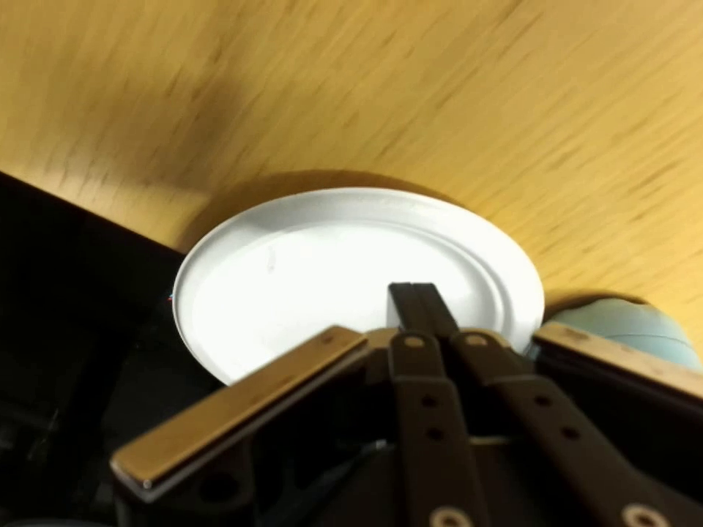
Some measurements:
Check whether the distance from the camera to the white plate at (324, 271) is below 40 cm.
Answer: Yes
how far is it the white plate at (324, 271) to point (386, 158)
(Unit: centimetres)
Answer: roughly 6.3 cm
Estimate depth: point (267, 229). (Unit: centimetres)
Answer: 21.1 cm from the camera.
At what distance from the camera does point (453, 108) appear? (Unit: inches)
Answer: About 7.2 in from the camera.
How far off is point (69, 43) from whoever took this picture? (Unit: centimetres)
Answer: 17.0 cm or so.
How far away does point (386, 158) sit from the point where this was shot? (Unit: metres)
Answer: Around 0.197 m.
